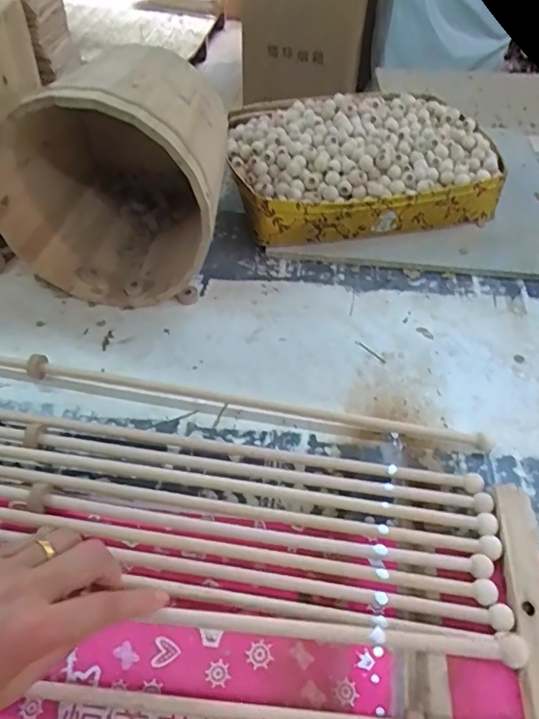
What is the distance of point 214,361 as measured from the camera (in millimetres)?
563

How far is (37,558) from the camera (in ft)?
1.041

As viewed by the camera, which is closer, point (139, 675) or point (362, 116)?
point (139, 675)

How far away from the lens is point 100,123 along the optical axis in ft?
2.191

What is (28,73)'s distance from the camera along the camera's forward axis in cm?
70.3

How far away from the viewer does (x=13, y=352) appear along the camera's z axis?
1.836 feet

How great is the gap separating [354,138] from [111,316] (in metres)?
0.391

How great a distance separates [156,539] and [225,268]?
35.3 cm

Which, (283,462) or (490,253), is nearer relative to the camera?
(283,462)

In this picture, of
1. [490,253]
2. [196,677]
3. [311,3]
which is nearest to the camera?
[196,677]

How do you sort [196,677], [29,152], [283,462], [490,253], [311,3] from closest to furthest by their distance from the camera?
[196,677]
[283,462]
[29,152]
[490,253]
[311,3]

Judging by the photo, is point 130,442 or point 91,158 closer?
point 130,442

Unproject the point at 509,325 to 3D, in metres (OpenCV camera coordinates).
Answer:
(0.277, -0.039, 0.606)

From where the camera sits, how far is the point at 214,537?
433mm

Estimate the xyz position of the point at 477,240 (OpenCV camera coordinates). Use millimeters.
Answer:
(276, -158, 696)

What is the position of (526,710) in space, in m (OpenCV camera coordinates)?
(0.173, 0.235, 0.352)

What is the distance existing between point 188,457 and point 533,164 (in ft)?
2.348

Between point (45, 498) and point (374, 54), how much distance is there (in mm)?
2179

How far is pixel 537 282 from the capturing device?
0.651 meters

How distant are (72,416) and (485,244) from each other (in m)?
0.549

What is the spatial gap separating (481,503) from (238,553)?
21.0 cm

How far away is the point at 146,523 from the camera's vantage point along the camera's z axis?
17.20 inches

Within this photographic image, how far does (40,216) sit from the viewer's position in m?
0.595
